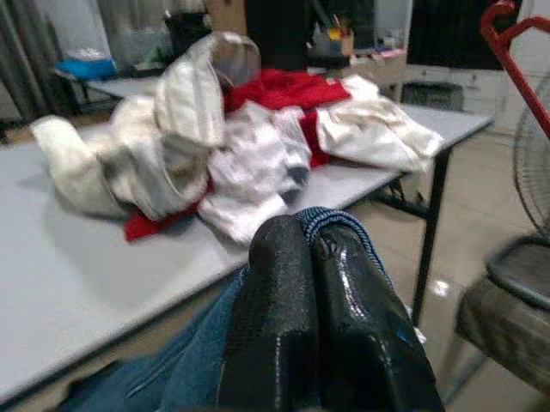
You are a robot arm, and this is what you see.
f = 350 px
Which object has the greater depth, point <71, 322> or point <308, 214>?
point <71, 322>
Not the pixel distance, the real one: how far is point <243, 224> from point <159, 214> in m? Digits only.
0.097
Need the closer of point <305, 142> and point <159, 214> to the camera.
point <159, 214>
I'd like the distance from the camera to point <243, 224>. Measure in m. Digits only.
0.376
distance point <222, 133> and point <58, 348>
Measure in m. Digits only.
0.271
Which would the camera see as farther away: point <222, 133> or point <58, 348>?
point <222, 133>
